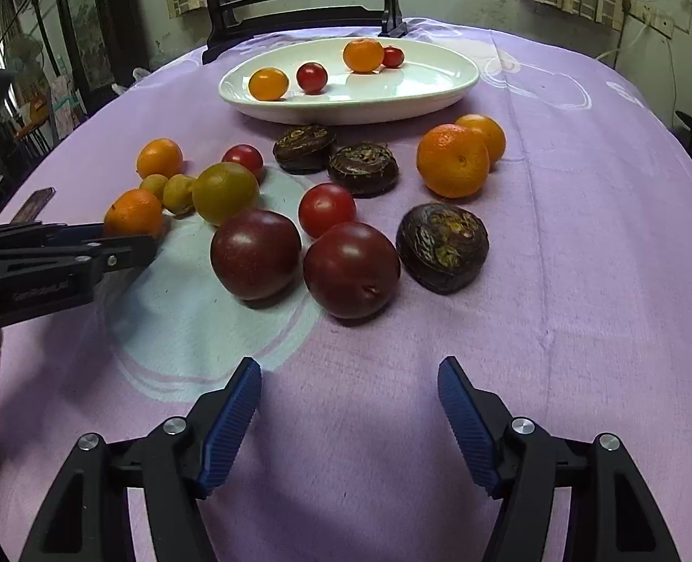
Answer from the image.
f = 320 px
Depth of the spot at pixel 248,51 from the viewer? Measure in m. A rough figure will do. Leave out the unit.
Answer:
0.43
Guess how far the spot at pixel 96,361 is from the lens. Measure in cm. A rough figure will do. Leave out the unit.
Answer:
13
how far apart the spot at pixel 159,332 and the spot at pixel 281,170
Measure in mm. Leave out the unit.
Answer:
133
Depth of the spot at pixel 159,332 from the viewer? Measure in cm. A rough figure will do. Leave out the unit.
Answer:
14
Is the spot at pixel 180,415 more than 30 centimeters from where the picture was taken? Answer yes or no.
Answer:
No
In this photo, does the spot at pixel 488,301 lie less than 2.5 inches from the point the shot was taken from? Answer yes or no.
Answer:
No
